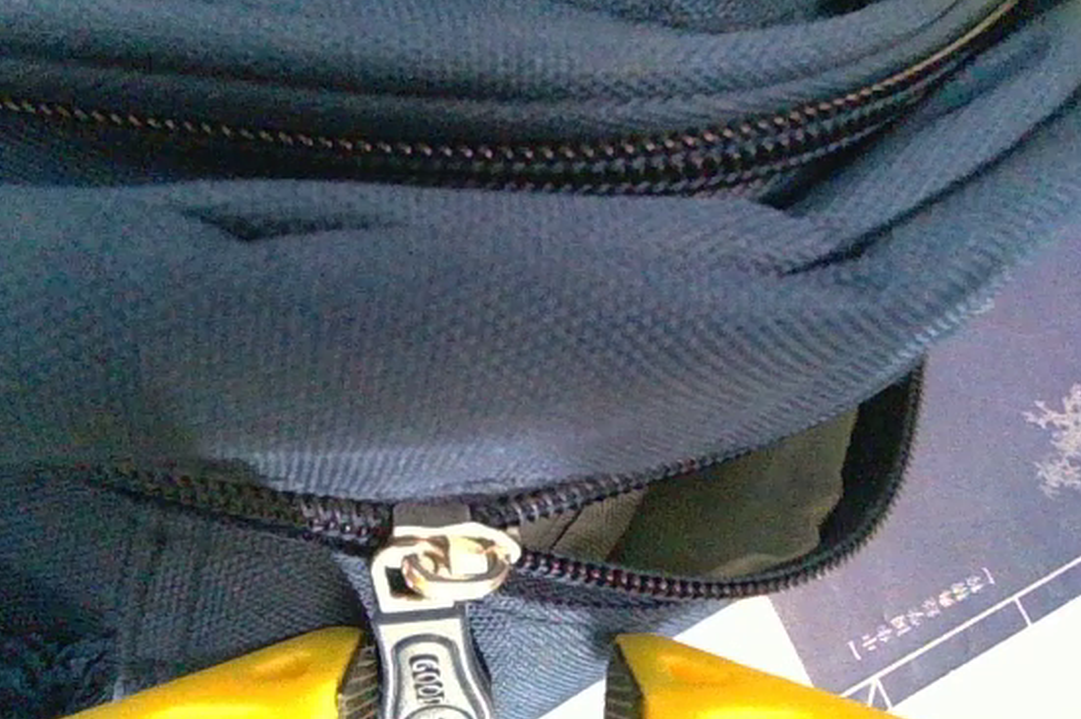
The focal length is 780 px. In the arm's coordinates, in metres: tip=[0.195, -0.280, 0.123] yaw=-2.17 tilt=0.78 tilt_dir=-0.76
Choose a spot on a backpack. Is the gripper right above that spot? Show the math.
Backpack: at (460, 342)
Spot straight below the gripper: (492, 669)
Offset right in the picture ≈ -0.010 m
Offset up in the picture ≈ 0.028 m
Picture right, in the arm's axes = (cos(yaw), sin(yaw)) = (cos(-2.17), sin(-2.17)) = (-0.564, -0.826)
Picture up, in the arm's axes = (-sin(yaw), cos(yaw)) = (0.826, -0.564)
Move = offset right · picture right + offset up · picture up = -0.010 · (-0.564, -0.826) + 0.028 · (0.826, -0.564) = (0.029, -0.008) m
Target = tip + move = (0.195, -0.280) + (0.029, -0.008) = (0.224, -0.288) m
Distance to move = √(0.029² + (-0.008)²) = 0.030 m
Lined up (within 0.02 m)? 0.030 ≥ 0.02, so no
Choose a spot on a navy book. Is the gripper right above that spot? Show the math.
Navy book: at (1021, 509)
Spot straight below the gripper: (492, 669)
Offset right in the picture ≈ 0.173 m
Offset up in the picture ≈ 0.041 m
Picture right, in the arm's axes = (cos(yaw), sin(yaw)) = (cos(-2.17), sin(-2.17)) = (-0.564, -0.826)
Picture up, in the arm's axes = (-sin(yaw), cos(yaw)) = (0.826, -0.564)
Move = offset right · picture right + offset up · picture up = 0.173 · (-0.564, -0.826) + 0.041 · (0.826, -0.564) = (-0.064, -0.166) m
Target = tip + move = (0.195, -0.280) + (-0.064, -0.166) = (0.131, -0.446) m
Distance to move = √((-0.064)² + (-0.166)²) = 0.178 m
Lined up (within 0.02 m)? 0.178 ≥ 0.02, so no
